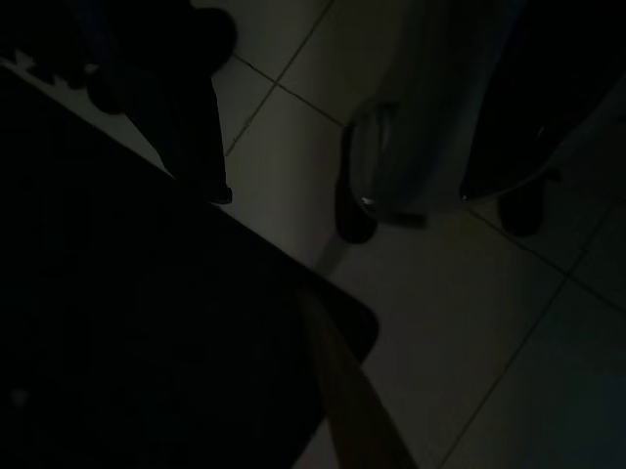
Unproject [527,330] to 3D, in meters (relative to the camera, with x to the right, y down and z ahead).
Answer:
(0.357, 0.151, 0.641)

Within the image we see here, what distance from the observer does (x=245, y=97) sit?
66.8 centimetres

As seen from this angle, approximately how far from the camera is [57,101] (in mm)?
687

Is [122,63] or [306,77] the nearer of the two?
[122,63]

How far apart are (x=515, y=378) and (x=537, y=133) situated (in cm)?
68.4

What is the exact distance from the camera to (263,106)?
664 millimetres

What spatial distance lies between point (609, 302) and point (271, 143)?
2.041 feet

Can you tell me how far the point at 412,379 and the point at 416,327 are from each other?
3.49 inches

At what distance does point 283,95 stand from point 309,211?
8.05 inches

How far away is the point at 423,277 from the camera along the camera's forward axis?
2.124 feet

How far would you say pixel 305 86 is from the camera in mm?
661

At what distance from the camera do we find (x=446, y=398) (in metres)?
0.650

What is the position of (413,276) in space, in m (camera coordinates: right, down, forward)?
(0.167, 0.060, 0.648)

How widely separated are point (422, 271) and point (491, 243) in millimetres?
123

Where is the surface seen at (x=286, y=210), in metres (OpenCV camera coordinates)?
(-0.046, -0.051, 0.661)

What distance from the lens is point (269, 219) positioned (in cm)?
66.3

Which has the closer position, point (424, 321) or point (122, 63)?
point (122, 63)

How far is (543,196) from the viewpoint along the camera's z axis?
63.3cm

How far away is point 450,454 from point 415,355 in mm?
182

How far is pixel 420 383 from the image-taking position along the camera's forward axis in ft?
2.137

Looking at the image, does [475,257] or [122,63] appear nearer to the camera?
[122,63]
